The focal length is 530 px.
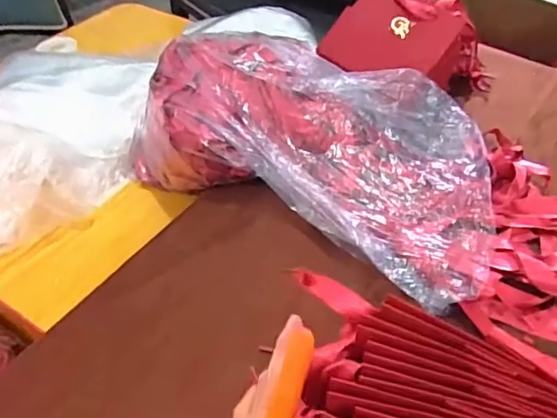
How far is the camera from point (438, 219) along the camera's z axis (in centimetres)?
53.4

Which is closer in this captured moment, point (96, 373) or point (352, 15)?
point (96, 373)

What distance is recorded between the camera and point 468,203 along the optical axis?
53.8 cm

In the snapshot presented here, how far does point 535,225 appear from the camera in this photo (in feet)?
1.89

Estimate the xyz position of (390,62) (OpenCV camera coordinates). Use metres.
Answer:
(0.150, -0.196, 0.694)

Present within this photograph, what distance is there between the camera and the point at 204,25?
101.0 centimetres

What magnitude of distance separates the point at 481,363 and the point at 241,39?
0.54 m

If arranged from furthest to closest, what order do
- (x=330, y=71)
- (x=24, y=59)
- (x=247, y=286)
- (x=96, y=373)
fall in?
(x=24, y=59) > (x=330, y=71) > (x=247, y=286) > (x=96, y=373)

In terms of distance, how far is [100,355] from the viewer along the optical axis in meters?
0.49

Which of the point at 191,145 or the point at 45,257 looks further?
the point at 45,257

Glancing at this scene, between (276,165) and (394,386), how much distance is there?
1.022 feet

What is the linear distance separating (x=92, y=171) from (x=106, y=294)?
0.23 m

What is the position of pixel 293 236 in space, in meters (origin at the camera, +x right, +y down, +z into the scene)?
(0.017, 0.030, 0.597)

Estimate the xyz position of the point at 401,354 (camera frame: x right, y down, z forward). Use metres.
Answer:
(0.079, 0.093, 0.333)

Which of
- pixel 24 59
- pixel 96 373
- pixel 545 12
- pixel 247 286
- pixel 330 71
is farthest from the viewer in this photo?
pixel 545 12

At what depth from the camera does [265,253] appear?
0.58 m

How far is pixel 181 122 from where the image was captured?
1.960 feet

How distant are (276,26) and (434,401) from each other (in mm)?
834

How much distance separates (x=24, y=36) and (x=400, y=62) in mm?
718

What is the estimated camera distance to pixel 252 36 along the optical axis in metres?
0.72

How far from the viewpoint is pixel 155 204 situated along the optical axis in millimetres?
707

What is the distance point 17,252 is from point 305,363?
1.554 ft

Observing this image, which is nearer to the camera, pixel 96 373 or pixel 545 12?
pixel 96 373
